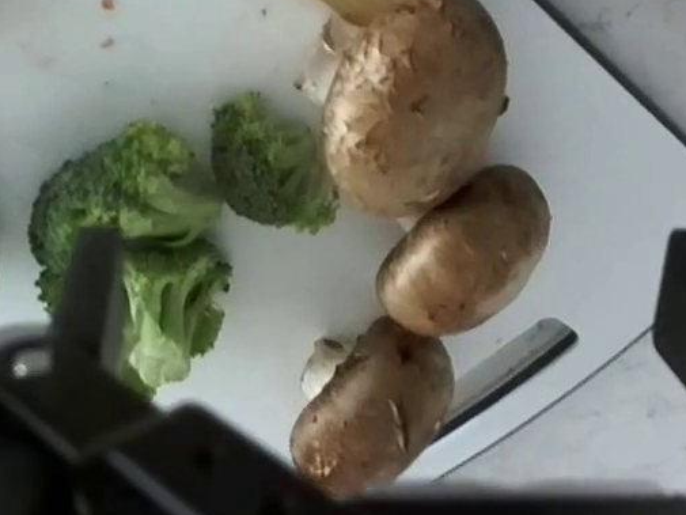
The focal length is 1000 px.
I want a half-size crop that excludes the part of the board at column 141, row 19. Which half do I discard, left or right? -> left
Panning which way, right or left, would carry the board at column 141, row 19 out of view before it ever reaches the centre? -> right
